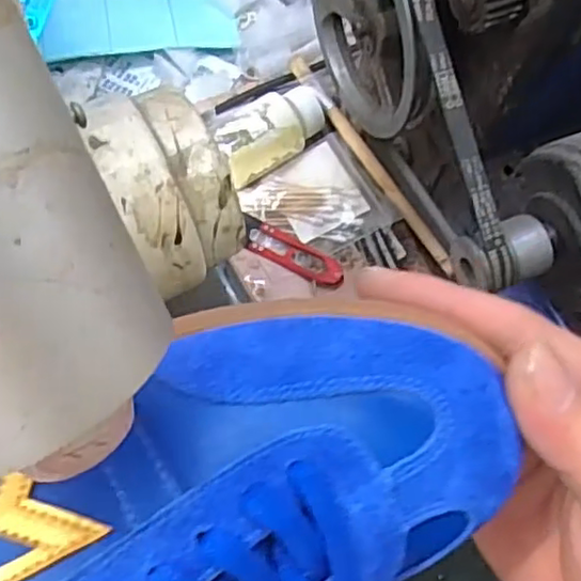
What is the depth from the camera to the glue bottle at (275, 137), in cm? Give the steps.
Edge pixels: (219, 150), (322, 104)
Actual size parallel to the image plane ≈ 8.2 cm
Apparent size = √((322 − 219)² + (150 − 104)²) = 113 px
Focal length ≈ 700 px
Depth = focal length × actual size / apparent size = 700 × 8.2 / 113 = 50.8 cm
